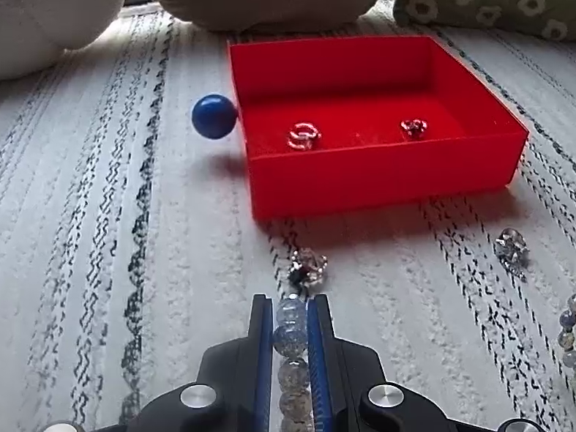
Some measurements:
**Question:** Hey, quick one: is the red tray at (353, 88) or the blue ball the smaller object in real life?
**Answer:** the blue ball

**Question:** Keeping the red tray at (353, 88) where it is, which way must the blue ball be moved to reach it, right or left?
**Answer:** right

